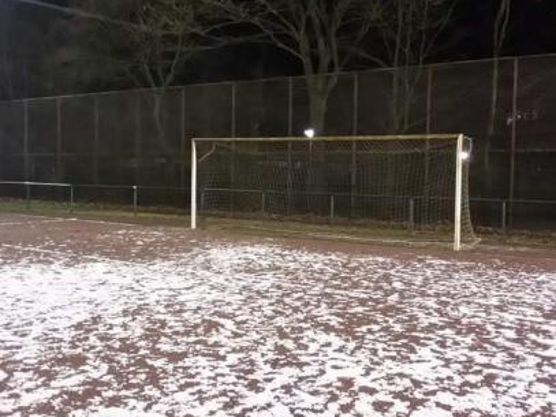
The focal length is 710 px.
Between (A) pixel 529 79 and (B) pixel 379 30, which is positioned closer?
(A) pixel 529 79

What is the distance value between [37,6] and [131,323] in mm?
25841

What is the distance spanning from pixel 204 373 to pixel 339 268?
5764mm

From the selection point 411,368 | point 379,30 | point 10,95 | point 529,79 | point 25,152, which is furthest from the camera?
point 10,95

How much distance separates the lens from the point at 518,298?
8.71 metres

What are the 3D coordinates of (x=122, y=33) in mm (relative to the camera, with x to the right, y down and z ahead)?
(-5166, -5807, 23728)

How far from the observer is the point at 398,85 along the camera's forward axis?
17.6 meters

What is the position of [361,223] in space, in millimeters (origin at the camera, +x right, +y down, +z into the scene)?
(2025, 365, 17179)

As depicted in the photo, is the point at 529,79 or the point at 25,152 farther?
the point at 25,152

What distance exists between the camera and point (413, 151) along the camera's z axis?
1704 centimetres

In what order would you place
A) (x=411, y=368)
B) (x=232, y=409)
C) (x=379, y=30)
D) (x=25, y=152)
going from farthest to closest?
(x=25, y=152) > (x=379, y=30) > (x=411, y=368) > (x=232, y=409)

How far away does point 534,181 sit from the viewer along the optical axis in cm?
1504

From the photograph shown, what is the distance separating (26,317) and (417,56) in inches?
651

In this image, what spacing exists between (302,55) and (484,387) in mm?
15635

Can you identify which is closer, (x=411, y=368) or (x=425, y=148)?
(x=411, y=368)

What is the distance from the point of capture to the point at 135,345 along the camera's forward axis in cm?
654

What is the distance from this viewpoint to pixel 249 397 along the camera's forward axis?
507cm

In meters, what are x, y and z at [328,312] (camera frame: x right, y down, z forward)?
(0.57, 1.16, 7.91)

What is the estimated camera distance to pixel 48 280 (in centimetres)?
1002

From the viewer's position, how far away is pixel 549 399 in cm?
499

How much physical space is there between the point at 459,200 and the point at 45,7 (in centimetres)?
2210

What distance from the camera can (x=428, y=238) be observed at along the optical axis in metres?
15.0

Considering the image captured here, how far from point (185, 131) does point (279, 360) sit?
16.8 metres
